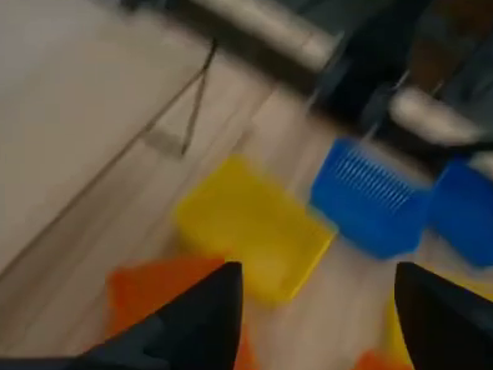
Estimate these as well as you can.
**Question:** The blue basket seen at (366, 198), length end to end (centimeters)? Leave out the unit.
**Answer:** 16.3

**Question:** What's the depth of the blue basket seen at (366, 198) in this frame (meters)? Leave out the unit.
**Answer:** 0.591

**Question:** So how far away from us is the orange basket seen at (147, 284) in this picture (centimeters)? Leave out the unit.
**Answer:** 38.3

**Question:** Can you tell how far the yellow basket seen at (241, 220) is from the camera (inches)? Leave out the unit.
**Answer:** 19.8

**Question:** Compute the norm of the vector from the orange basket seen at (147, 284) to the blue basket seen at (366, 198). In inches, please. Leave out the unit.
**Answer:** 13.2

